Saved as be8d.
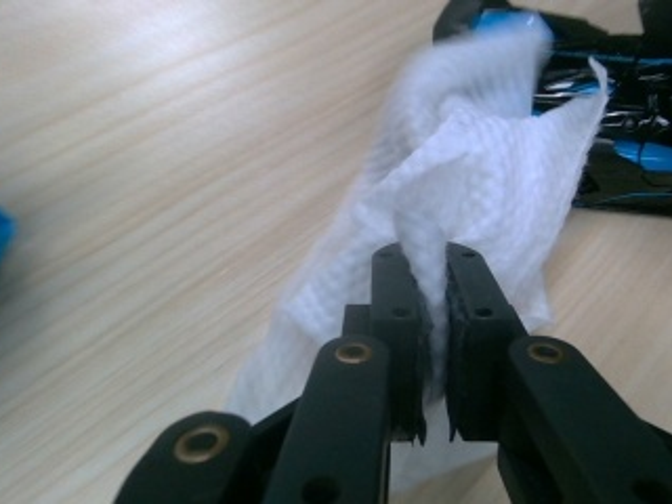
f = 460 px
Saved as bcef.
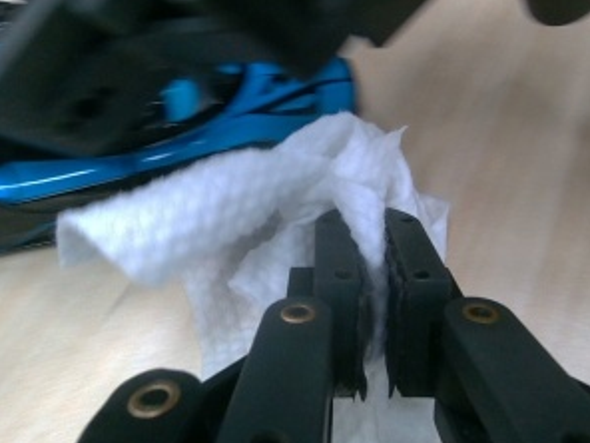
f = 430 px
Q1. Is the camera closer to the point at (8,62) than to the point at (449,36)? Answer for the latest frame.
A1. Yes.

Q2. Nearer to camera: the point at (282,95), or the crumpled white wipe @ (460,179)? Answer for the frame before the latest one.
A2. The crumpled white wipe @ (460,179).

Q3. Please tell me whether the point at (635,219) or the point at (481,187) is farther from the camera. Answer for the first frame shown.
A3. The point at (635,219).

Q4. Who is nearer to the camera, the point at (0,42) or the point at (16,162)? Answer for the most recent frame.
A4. The point at (0,42).

